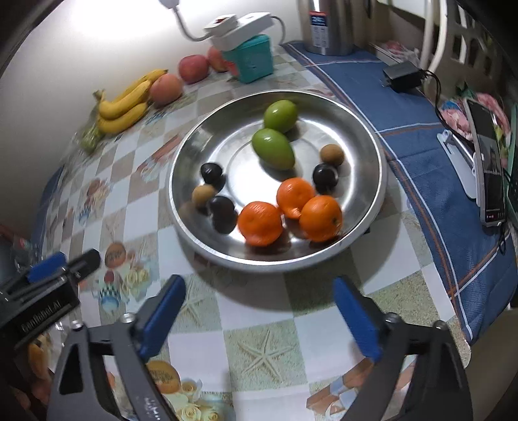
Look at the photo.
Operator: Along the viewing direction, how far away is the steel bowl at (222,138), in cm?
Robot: approximately 25.0 centimeters
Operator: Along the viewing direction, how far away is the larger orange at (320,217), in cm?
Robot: approximately 14.2 centimeters
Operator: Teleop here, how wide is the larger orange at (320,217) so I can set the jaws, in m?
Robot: approximately 0.034 meters
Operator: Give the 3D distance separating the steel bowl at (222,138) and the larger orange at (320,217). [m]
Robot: approximately 0.181 meters
